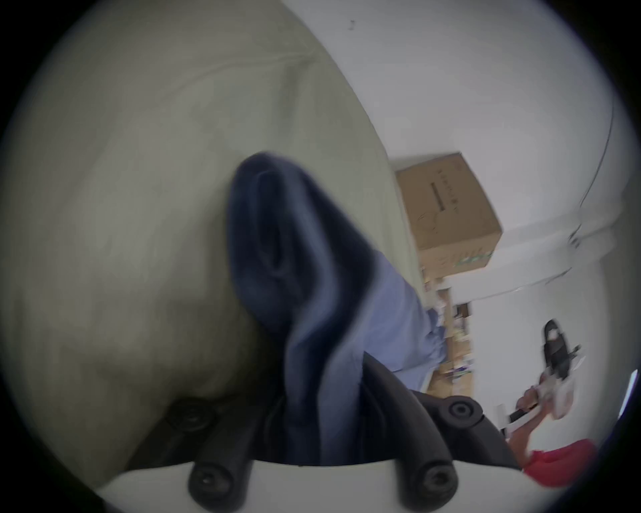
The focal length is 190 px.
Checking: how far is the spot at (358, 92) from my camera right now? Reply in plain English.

The camera's distance to the spot at (358, 92) comes out to 65.4 cm.

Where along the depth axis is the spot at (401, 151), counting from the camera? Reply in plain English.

In this image, the depth of the spot at (401, 151) is roughly 96.6 cm.

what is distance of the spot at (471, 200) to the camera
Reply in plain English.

The photo places the spot at (471, 200) at a depth of 78.3 cm.

